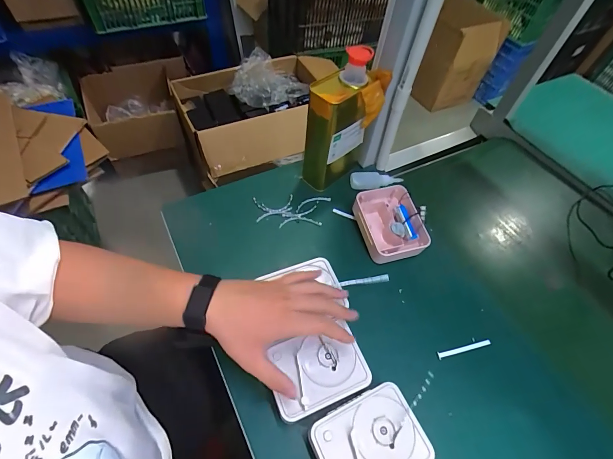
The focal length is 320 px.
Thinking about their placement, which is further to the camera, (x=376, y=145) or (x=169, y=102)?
(x=169, y=102)

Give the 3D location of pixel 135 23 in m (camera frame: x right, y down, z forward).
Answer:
(-0.698, -0.841, 1.314)

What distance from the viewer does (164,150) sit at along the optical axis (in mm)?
1479

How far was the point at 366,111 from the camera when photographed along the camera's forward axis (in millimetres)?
534

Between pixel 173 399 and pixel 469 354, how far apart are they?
1.612ft

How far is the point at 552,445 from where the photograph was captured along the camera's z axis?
426 mm

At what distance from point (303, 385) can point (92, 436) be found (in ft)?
0.73

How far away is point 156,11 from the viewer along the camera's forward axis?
1.33 meters

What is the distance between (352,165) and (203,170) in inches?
35.36

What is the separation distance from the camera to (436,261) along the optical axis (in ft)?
1.86

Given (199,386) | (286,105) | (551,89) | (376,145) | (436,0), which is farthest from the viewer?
(286,105)

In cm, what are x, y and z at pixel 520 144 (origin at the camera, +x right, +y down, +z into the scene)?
(52.2, -20.7, 78.6)

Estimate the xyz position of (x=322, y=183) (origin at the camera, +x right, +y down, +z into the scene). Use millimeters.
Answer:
(32, -93, 649)

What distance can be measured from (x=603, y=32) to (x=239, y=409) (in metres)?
2.80

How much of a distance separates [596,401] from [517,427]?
0.47 meters

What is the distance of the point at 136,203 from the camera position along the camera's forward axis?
159.9 centimetres

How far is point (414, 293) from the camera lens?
531mm

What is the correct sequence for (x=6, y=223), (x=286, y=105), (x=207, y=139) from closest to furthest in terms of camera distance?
(x=6, y=223), (x=207, y=139), (x=286, y=105)

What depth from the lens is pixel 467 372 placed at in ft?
1.54

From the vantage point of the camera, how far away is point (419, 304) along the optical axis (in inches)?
20.52

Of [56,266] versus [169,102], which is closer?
[56,266]

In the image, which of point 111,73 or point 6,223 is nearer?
point 6,223

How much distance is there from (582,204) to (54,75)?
6.250ft
